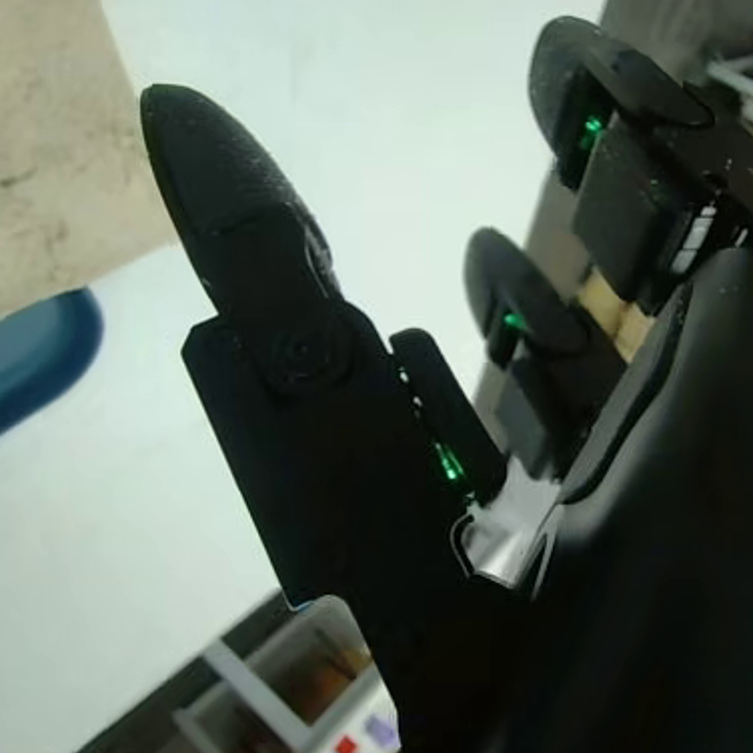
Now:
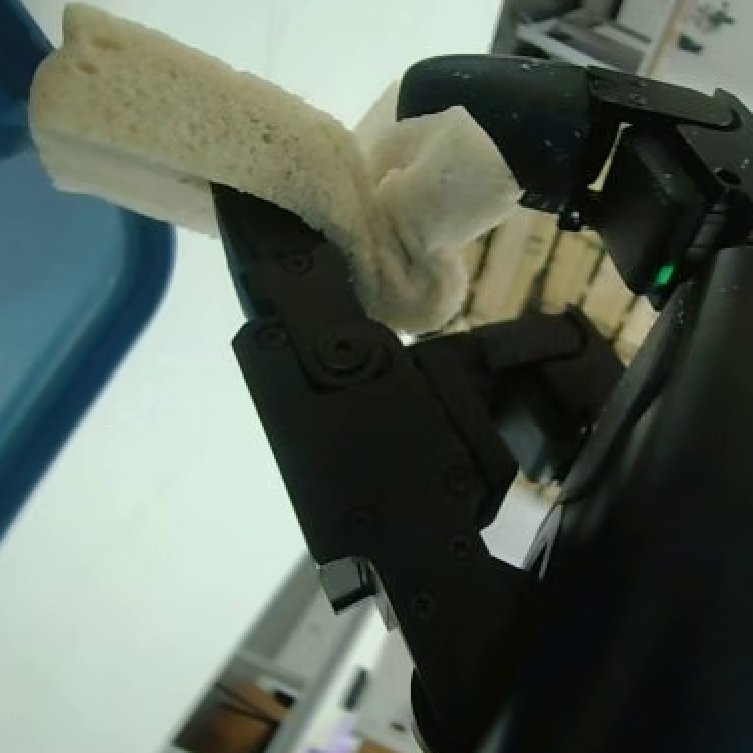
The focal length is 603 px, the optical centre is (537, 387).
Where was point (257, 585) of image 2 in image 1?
hidden
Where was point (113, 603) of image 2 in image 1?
[137, 515]
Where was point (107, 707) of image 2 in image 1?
[132, 604]
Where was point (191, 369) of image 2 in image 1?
hidden
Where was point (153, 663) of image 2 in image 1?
[182, 580]
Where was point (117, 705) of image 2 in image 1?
[143, 606]
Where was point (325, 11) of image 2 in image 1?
[351, 38]
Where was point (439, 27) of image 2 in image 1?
[501, 56]
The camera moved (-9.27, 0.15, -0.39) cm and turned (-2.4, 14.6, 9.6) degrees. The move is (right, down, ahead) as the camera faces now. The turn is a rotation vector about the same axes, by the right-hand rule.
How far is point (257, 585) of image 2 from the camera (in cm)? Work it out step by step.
Match in image 1: hidden, so can't triangulate
Estimated depth ≈ 47.3 cm
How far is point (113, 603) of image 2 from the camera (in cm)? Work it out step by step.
Match in image 1: (137, 515)
Lens distortion: small
With the camera's turn undone = (137, 515) rotated by (2.4, -14.6, -9.6) degrees = (-93, 610)
Disparity in x = -93 − 113 = -206 px
Pixels from centre = -93 − 537 = -630 px
Depth = (focal length × move right − pixels from centre × move ahead) ÷ disparity = (603 × (-9.27) − (-630) × (-0.39)) ÷ (-206) = (-5589.81 − 245.7) ÷ (-206) = -5835.51 ÷ (-206) = 28.3 cm
